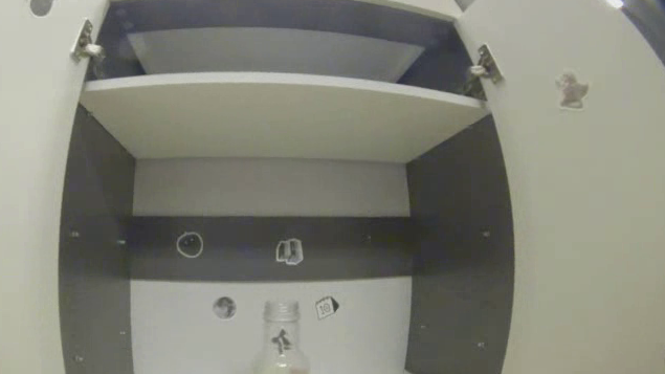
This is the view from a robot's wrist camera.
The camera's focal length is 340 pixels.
Operator: Quick one: the open cabinet seen at [268, 114] or the point at [275, 178], which is farther out from the camera?
Robot: the point at [275, 178]
Operator: Does the point at [322, 27] or the point at [37, 309] sit farther from the camera?
Robot: the point at [322, 27]
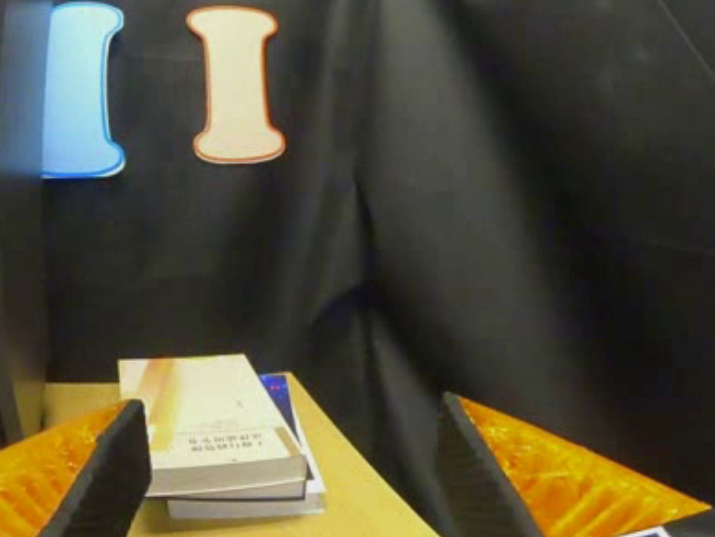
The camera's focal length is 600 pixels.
Operator: Quick one: the point at [265, 517] or the point at [21, 127], which is farther out from the camera?
Robot: the point at [265, 517]
Operator: Does the point at [238, 308] or the point at [598, 269] sit farther from the camera?
Robot: the point at [238, 308]
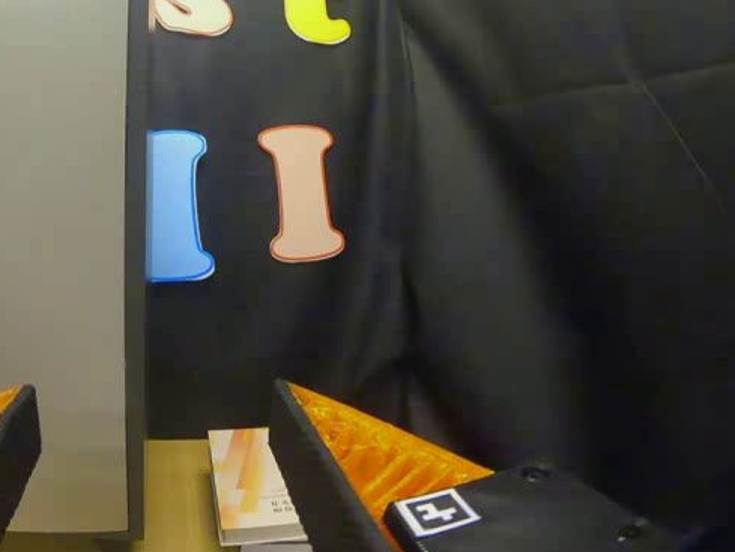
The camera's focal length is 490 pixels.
Operator: Quick one: the point at [99, 351] or the book seen at [250, 507], which is farther out from the camera?
Robot: the book seen at [250, 507]
Operator: Does the point at [498, 330] or the point at [48, 142] sit farther from the camera?
Robot: the point at [498, 330]
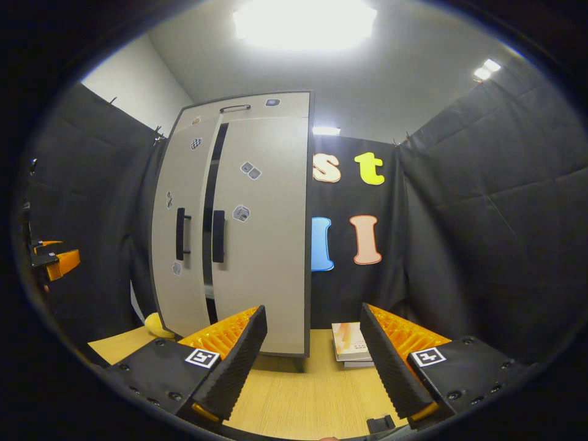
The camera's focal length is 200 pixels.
Operator: Does the dark slit seen at [210, 196] or the point at [380, 362] sit farther from the camera?
Robot: the dark slit seen at [210, 196]
